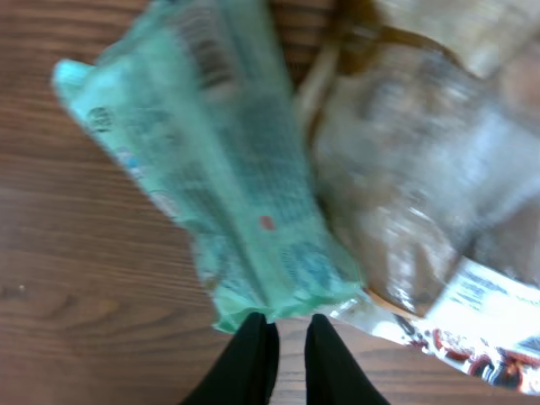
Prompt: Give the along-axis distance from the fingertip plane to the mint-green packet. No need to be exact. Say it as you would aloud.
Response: Forty-nine millimetres

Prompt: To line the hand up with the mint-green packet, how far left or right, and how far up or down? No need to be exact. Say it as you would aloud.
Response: Left by thirty-two millimetres, then up by fifty millimetres

